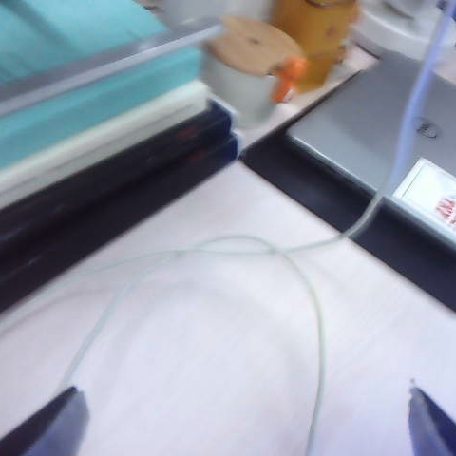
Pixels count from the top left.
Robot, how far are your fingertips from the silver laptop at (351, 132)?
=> 17.3 in.
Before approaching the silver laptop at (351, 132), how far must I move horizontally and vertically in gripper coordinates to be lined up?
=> Right 3.2 in / down 2.5 in.
